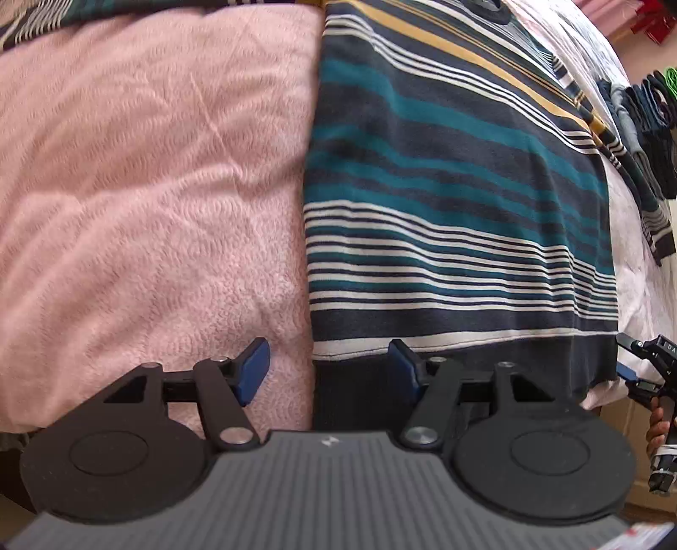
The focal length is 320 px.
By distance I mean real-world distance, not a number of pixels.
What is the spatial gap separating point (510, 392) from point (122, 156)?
0.682 ft

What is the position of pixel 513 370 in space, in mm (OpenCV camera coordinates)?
(57, 32, 84)

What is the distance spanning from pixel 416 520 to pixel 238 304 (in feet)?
0.39

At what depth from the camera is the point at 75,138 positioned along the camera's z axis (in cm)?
13.5

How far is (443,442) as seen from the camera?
0.194ft

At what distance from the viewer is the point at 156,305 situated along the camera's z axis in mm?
132

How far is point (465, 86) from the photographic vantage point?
0.23 m

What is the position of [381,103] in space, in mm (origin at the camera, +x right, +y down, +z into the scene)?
(35, -114, 194)

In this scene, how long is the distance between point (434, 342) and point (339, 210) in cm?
9.0

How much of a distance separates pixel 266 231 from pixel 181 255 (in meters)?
0.04

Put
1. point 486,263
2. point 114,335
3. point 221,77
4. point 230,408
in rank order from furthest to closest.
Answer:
point 486,263 → point 221,77 → point 114,335 → point 230,408

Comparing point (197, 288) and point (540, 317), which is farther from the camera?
point (540, 317)

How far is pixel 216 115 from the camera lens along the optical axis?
0.16m

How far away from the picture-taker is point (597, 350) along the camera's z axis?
0.812 ft

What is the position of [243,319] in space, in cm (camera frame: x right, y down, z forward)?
(-3.9, 2.3, 14.0)

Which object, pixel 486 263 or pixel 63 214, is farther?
pixel 486 263

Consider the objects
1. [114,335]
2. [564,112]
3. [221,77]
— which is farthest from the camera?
[564,112]

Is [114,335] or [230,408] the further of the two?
[114,335]

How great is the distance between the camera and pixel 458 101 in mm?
224

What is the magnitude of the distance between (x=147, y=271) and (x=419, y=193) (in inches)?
6.29

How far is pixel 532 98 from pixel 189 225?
381 millimetres

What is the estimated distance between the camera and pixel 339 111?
0.18 meters

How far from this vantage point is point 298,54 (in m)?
0.19
